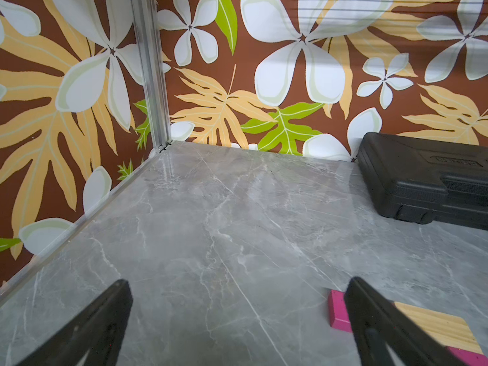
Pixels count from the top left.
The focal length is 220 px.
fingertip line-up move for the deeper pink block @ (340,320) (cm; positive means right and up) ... +9.4, -12.0
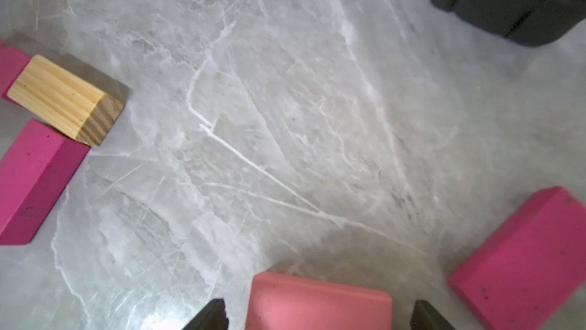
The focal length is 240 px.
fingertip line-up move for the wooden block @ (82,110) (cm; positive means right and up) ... -13.4, +5.8
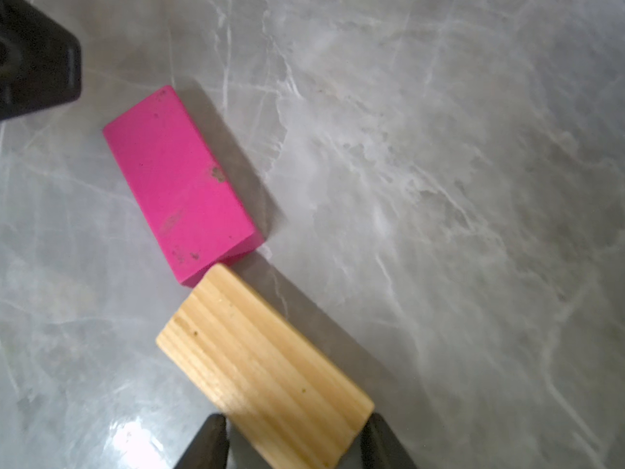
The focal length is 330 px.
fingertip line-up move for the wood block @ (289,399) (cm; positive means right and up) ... -0.2, +1.3
